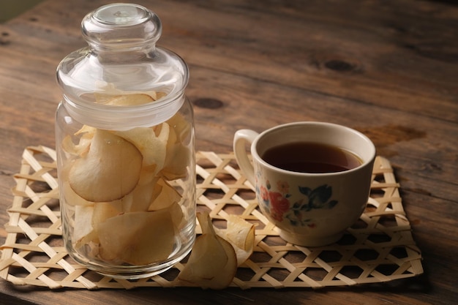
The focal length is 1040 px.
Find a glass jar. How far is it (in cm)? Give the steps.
Location: (126, 146)
Opposite edges: (119, 4), (130, 278)
Size in the image = √((130 - 119)² + (278 - 4)²) = 274 px
True size ≈ 18.7 cm
Distance from the camera = focal length × true size / size in the image = 1040 × 18.7 / 274 = 71.0 cm
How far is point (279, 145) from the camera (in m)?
0.797
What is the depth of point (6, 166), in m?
0.866
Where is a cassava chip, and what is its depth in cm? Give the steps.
Location: (137, 238)
Opposite edges: (100, 242), (174, 232)
Size in the image = √((174 - 100)² + (242 - 232)²) = 75 px
True size ≈ 5.1 cm
Distance from the camera = focal length × true size / size in the image = 1040 × 5.1 / 75 = 70.7 cm
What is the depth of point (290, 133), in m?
0.800
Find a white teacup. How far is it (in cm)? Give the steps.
Location: (302, 188)
Opposite edges: (235, 135), (362, 211)
Size in the image = √((362 - 235)² + (211 - 135)²) = 148 px
True size ≈ 10.7 cm
Distance from the camera = focal length × true size / size in the image = 1040 × 10.7 / 148 = 75.2 cm
